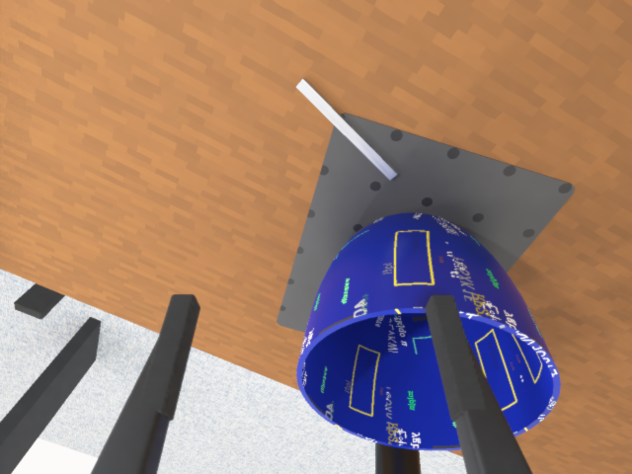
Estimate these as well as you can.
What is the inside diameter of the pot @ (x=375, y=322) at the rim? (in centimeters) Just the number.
21.2
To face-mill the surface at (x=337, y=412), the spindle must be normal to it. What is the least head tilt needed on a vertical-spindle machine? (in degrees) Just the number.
90
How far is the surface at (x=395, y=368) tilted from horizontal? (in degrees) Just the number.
82
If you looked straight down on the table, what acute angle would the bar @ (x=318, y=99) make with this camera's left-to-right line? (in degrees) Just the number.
42
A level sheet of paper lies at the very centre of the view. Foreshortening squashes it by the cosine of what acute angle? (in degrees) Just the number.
38
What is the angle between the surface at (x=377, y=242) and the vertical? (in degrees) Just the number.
9
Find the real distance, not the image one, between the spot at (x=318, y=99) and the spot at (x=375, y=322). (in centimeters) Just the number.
29.9
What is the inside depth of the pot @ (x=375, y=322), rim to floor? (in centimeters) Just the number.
16.0
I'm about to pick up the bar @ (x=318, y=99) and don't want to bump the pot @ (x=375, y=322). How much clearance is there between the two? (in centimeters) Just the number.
4.2
